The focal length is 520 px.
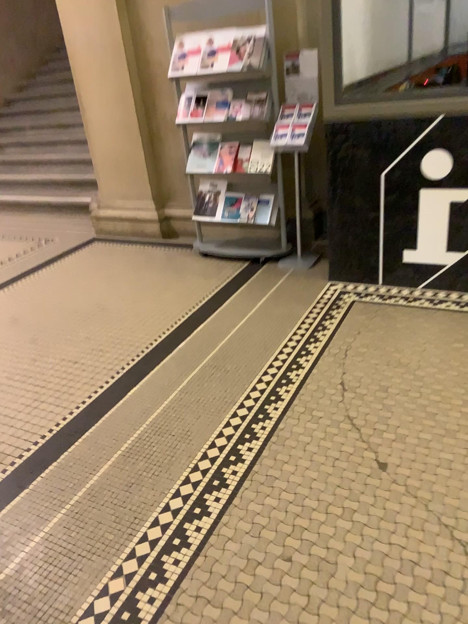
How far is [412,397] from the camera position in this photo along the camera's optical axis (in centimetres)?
202

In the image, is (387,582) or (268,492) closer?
(387,582)

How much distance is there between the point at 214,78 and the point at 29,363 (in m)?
2.05

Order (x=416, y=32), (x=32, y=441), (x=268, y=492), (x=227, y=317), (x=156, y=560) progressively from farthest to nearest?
(x=416, y=32), (x=227, y=317), (x=32, y=441), (x=268, y=492), (x=156, y=560)

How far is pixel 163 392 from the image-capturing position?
7.40ft

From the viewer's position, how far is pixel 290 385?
220 centimetres

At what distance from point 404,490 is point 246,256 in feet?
7.42

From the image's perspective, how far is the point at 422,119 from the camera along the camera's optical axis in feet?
8.27

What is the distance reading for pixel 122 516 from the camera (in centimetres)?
165

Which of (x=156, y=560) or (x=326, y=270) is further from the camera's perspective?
(x=326, y=270)

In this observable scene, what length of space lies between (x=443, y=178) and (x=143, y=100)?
7.77 feet

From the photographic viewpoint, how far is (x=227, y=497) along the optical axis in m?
1.68

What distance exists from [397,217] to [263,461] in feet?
5.29

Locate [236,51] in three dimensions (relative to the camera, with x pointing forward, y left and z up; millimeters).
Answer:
(3023, -21, 1489)

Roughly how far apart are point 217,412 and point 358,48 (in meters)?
2.37

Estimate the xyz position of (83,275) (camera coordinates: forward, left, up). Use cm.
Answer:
(366, 106, 21)

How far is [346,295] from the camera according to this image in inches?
114

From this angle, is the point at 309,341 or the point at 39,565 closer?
the point at 39,565

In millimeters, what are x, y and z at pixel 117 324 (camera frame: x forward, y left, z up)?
(2889, 649, -106)

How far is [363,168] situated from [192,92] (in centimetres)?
127

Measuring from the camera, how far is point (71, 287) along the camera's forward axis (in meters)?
3.46

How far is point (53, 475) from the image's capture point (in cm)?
185

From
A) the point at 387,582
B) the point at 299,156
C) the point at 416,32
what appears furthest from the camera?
the point at 416,32
